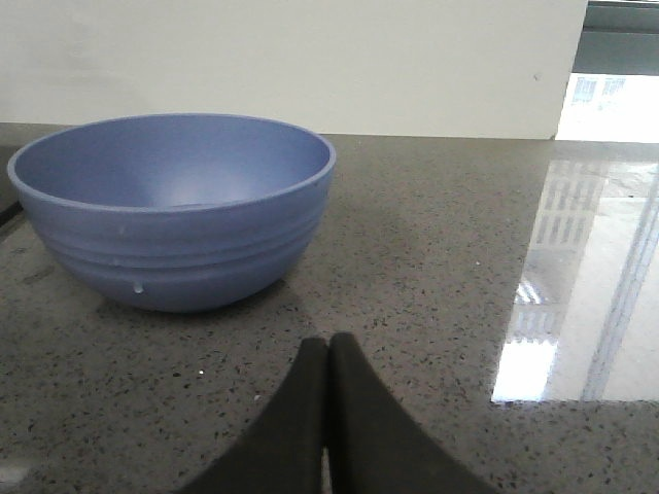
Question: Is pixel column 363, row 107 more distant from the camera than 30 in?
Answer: no

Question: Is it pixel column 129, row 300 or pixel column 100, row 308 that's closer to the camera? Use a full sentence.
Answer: Of the two, pixel column 129, row 300 and pixel column 100, row 308, the one nearest the camera is pixel column 129, row 300.

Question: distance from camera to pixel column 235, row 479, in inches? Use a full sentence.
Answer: Looking through the camera, pixel column 235, row 479 is about 2.5 in away.

